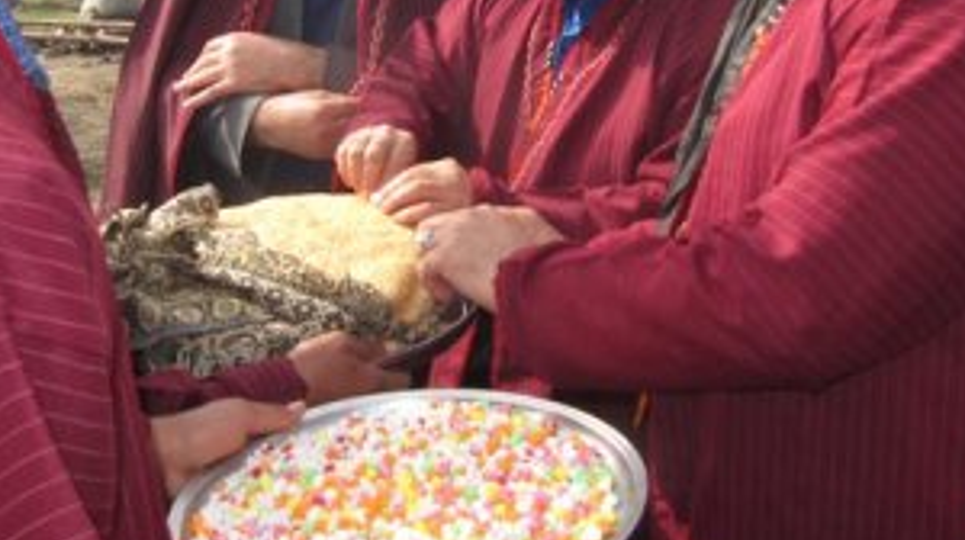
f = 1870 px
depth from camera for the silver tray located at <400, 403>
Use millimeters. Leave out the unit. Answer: 1615
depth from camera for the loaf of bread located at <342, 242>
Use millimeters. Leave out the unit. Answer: 1828
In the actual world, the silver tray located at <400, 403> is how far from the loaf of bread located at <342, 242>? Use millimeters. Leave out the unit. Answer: 254
